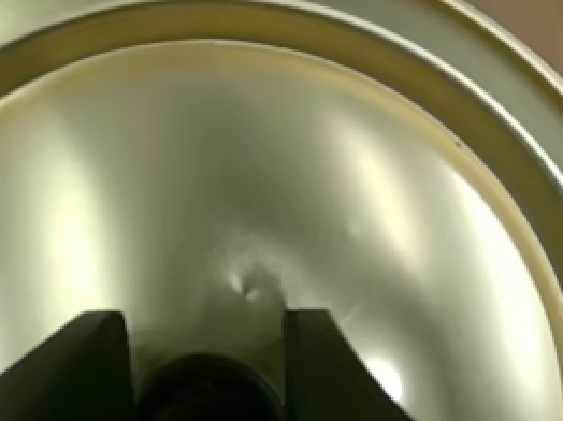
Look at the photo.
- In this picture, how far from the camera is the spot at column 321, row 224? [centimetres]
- It's about 16.1 centimetres away.
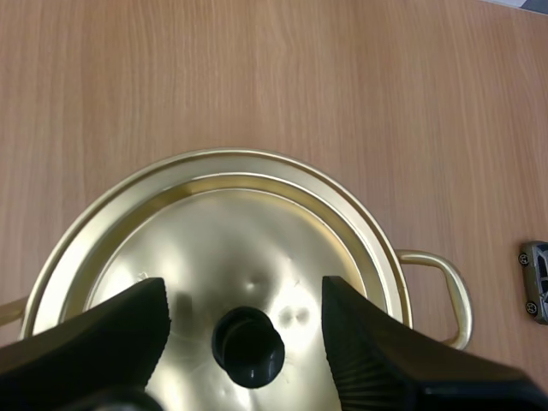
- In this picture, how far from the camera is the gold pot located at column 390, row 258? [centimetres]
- It's about 16.6 centimetres away.
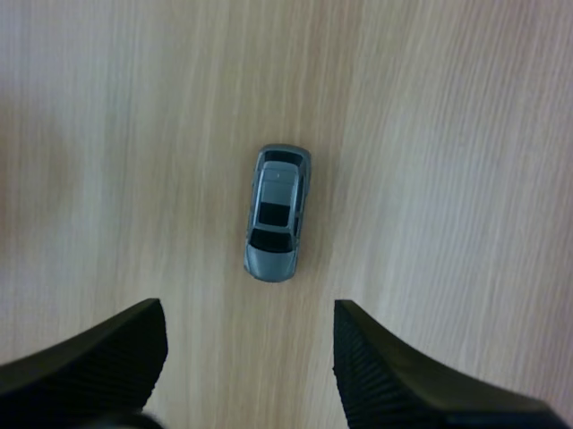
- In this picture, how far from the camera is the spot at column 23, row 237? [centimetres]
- It's about 18.3 centimetres away.
